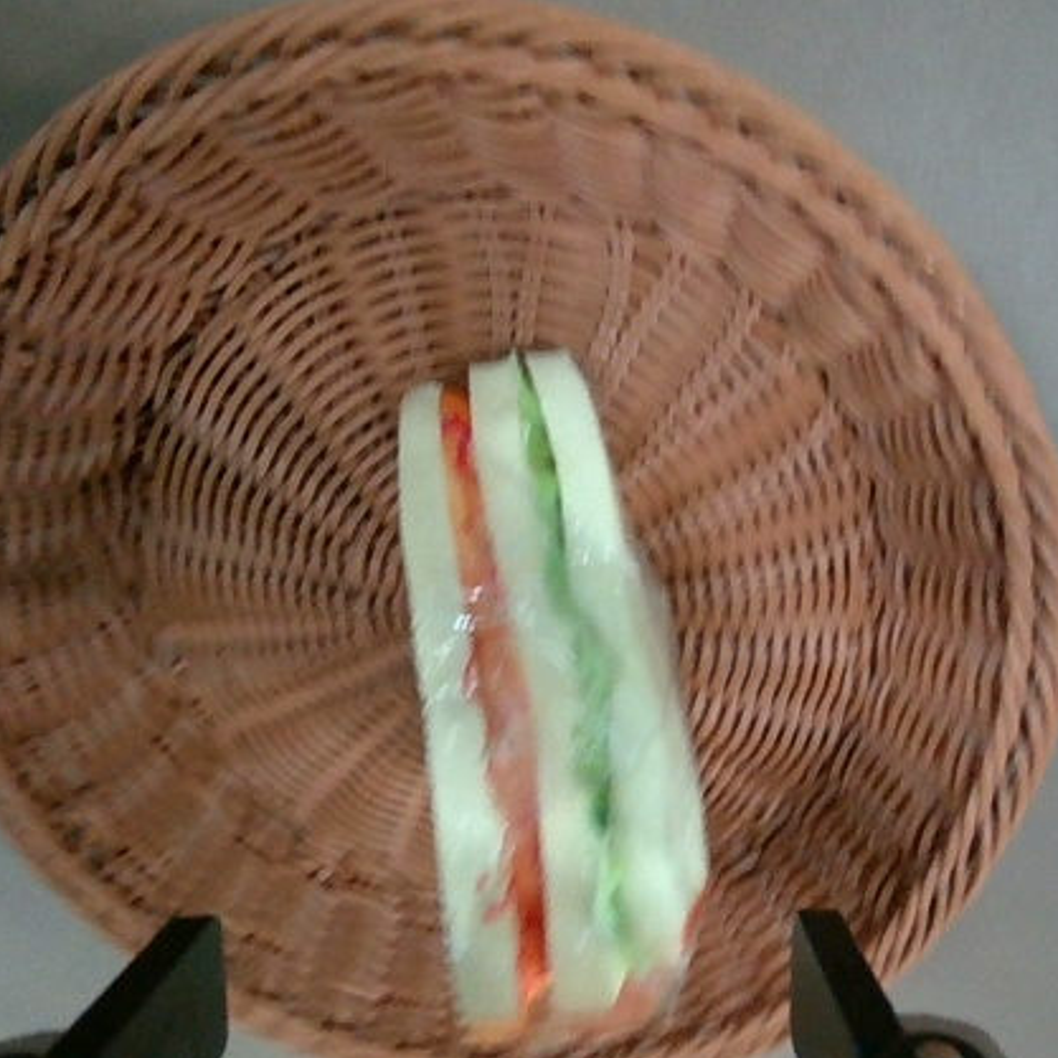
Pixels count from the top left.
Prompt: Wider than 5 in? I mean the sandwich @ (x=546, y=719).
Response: No.

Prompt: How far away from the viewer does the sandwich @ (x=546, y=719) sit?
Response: It's roughly 20.0 cm from the lens.

